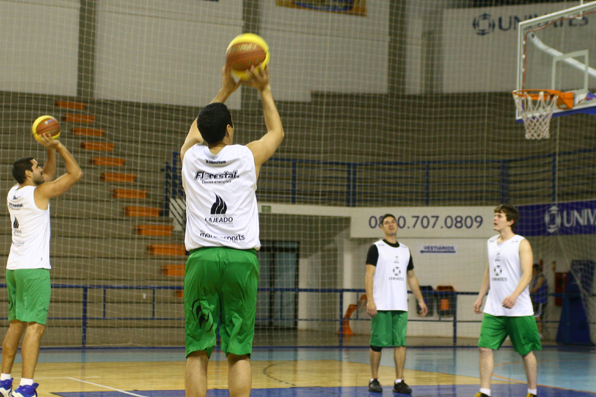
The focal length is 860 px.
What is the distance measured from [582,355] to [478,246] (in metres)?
4.28

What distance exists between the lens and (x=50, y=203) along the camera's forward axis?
661 inches

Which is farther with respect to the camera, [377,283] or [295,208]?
[295,208]

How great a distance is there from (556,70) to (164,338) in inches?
342

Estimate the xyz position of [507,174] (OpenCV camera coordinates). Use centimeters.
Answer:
(447, -51, 1825)

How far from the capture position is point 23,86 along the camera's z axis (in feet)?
60.2

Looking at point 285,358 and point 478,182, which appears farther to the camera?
point 478,182

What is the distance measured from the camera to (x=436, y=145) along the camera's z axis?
20267mm

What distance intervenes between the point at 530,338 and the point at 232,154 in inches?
174

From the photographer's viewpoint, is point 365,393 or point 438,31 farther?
point 438,31

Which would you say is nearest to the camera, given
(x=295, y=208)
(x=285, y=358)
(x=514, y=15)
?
(x=285, y=358)

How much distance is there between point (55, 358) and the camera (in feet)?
41.0

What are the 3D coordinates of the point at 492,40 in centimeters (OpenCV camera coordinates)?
(478, -387, 2099)

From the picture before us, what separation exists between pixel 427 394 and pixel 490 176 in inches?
413

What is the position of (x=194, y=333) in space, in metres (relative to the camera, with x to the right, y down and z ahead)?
(-0.54, 0.71, 4.50)

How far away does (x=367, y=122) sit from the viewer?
2032cm

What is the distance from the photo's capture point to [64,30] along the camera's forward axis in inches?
739

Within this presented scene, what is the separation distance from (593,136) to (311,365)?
10.5m

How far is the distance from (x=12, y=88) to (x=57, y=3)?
2.13m

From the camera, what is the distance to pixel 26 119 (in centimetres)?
1773

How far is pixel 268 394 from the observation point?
28.5 feet

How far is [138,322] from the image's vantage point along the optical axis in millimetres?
16476

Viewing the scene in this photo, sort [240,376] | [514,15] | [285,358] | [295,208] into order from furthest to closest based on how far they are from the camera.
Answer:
[514,15] > [295,208] > [285,358] > [240,376]
